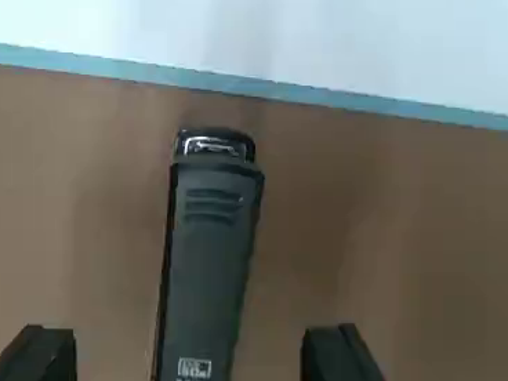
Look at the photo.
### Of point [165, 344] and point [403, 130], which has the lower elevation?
Point [403, 130]

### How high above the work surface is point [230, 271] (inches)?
2.8 inches

